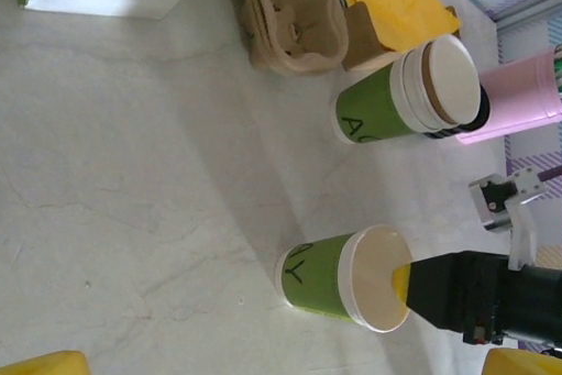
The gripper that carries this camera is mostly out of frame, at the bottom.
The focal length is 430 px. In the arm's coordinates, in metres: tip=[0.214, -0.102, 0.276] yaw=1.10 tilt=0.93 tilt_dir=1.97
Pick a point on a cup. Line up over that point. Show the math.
Cup: at (337, 279)
Spot straight below the gripper: (26, 323)
Offset right in the image ≈ 0.197 m
Offset up in the image ≈ 0.031 m
Image right, in the arm's axes = (cos(yaw), sin(yaw)) = (cos(1.10), sin(1.10)) = (0.454, 0.891)
Image up, in the arm's axes = (-sin(yaw), cos(yaw)) = (-0.891, 0.454)
Move = offset right × image right + offset up × image up = 0.197 × (0.454, 0.891) + 0.031 × (-0.891, 0.454) = (0.062, 0.190) m
Target = tip + move = (0.214, -0.102) + (0.062, 0.190) = (0.276, 0.088) m
Distance to move = √(0.062² + 0.190²) = 0.200 m
Lined up before the move (within 0.02 m)? 0.200 ≥ 0.02, so no
